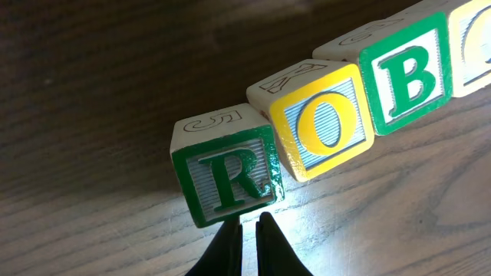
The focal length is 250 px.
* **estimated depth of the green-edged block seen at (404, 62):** 7.4 cm.
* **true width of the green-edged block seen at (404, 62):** 2.9 cm.
